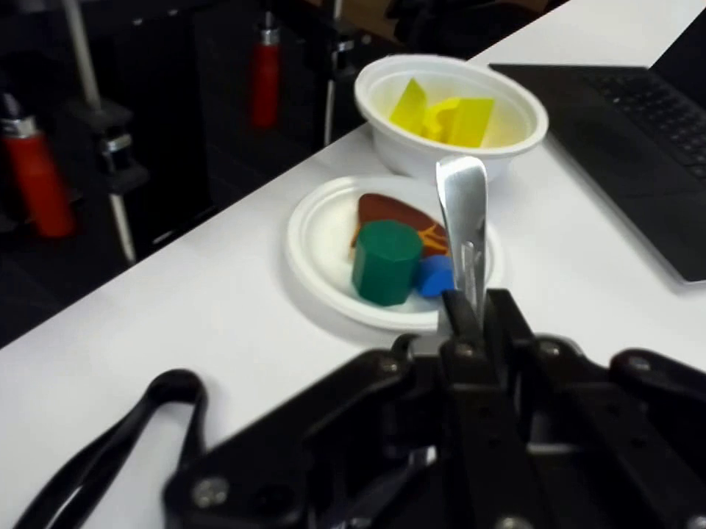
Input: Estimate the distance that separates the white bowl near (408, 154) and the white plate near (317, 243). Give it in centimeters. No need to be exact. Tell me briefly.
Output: Straight line: 10 cm.
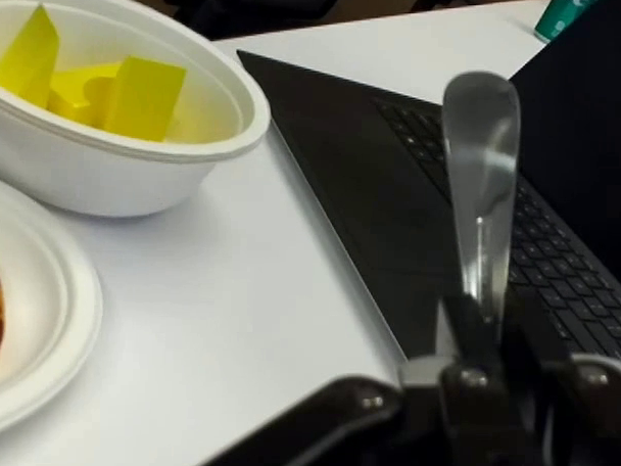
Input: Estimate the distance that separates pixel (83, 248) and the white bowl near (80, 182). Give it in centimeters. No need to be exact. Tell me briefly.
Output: Straight line: 3 cm.
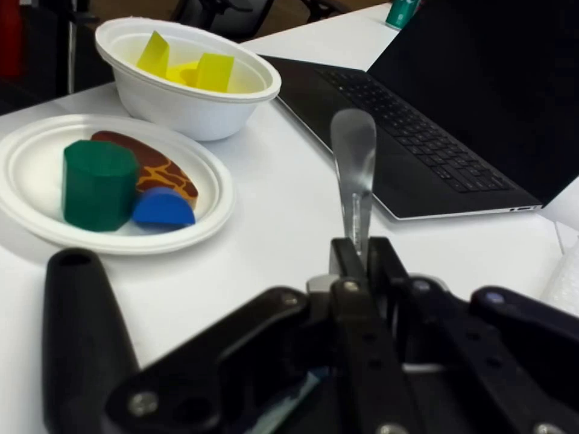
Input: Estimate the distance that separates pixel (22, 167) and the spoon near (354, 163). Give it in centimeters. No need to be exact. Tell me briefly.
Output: Straight line: 21 cm.
